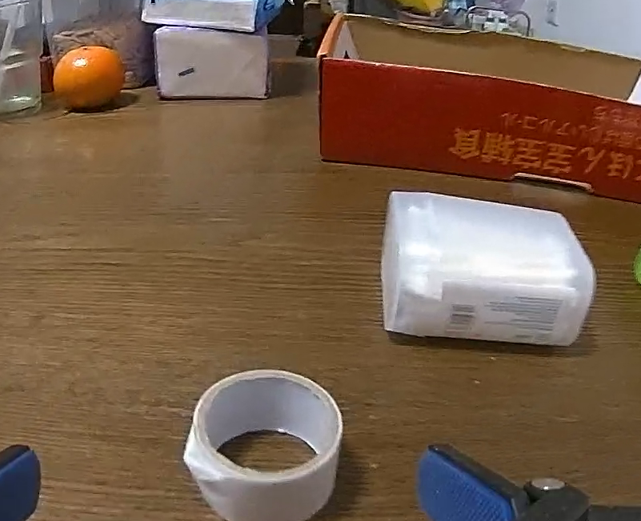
Work out how far the spot at (30, 406) is from the spot at (307, 220). Report lengths in centimetres. Answer in JSON. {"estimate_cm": 17.9}
Work out how far the spot at (351, 322) is from the spot at (162, 227). Report lengths in centimetres. Answer in JSON. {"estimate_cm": 12.2}
Work out how far the spot at (639, 401) is from the spot at (482, 177). Report lengths in centimetres. Answer in JSON. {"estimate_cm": 20.8}
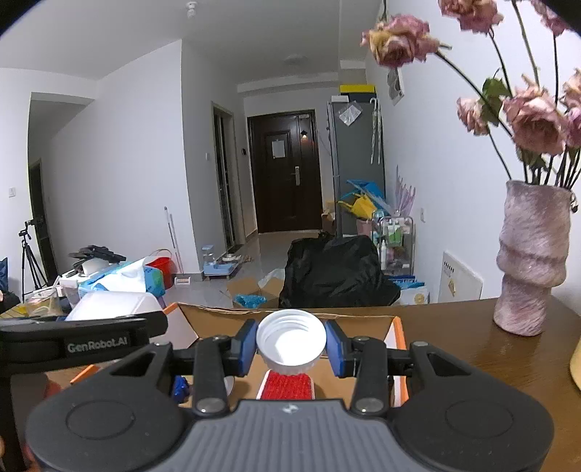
Work out how far the spot at (134, 185) is from the spot at (111, 187). Report lengths in centimetres. Answer in JSON. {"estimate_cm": 36.4}
Work out how far the spot at (98, 69) is from the spot at (71, 271). Report lengths in centimetres. Answer in JSON. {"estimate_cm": 329.9}
Work out how far the spot at (221, 271) is from the spot at (326, 317). Report lengths in centimetres. Answer in JSON. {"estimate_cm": 257.4}
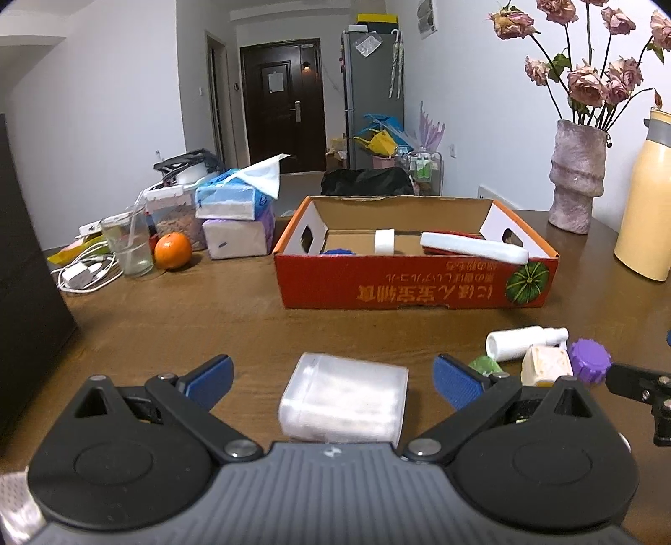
Work out how far the spot at (418, 358) is from the spot at (227, 63). Report lengths in centimetres. Answer in JSON. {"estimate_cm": 440.4}
Work out how far the spot at (122, 358) is from the spot at (412, 91). Report lengths in centimetres. Answer in JSON. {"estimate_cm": 284.1}
Work out how far the spot at (486, 221) is from the spot at (192, 53). Report lengths in centimetres. Answer in JSON. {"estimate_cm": 309.6}
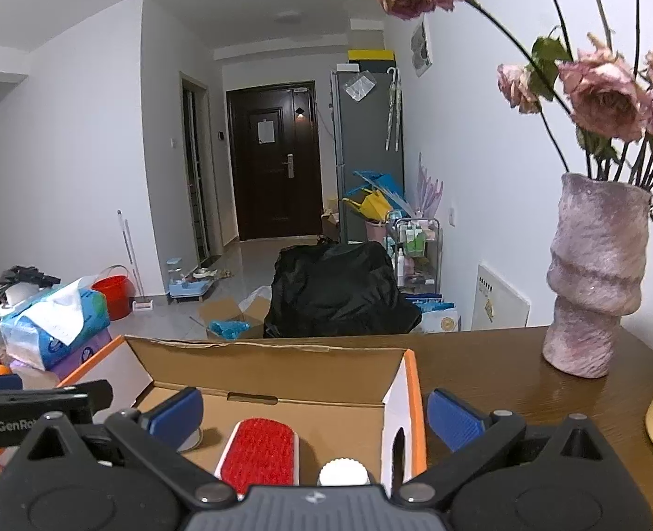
Work out how far the spot at (131, 113) is from the spot at (561, 268). Report lengths in centimetres. Answer in JSON. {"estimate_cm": 280.4}
Work out how far the spot at (545, 382) is from the spot at (88, 104). Report lengths in centimetres. Answer in JSON. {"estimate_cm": 318.0}
Work out how far the spot at (476, 290) is from the spot at (324, 256). Report lengths in centimetres. Answer in JSON. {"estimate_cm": 64.8}
